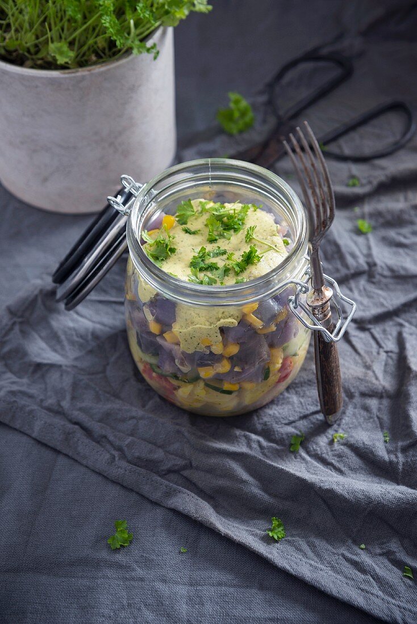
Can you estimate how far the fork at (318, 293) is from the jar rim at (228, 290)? 0.056 m
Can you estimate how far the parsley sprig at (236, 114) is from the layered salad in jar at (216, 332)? 0.277 m
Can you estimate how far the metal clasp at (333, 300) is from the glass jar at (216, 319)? 0.071 m
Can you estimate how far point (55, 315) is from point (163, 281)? 0.158 m
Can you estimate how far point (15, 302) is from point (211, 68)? 0.286 m
